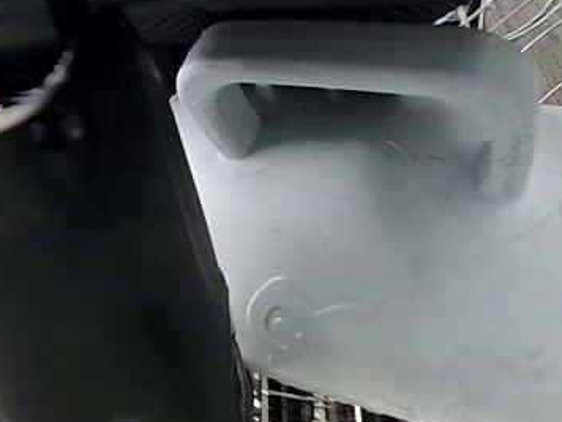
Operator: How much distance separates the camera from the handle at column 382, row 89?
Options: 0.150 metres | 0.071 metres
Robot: 0.071 metres
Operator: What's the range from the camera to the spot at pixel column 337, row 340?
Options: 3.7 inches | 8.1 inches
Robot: 3.7 inches
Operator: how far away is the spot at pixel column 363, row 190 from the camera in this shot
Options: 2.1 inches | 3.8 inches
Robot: 3.8 inches
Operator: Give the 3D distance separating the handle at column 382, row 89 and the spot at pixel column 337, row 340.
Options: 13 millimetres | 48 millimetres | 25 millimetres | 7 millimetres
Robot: 48 millimetres
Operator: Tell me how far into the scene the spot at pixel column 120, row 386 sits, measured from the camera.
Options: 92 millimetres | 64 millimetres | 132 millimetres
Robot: 64 millimetres
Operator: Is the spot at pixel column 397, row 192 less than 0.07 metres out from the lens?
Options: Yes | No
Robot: No
